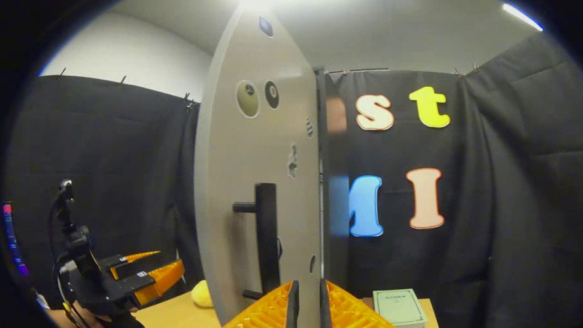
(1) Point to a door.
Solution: 231,217
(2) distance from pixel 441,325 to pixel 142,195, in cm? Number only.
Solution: 163.7
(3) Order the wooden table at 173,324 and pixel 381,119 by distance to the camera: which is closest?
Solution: wooden table at 173,324
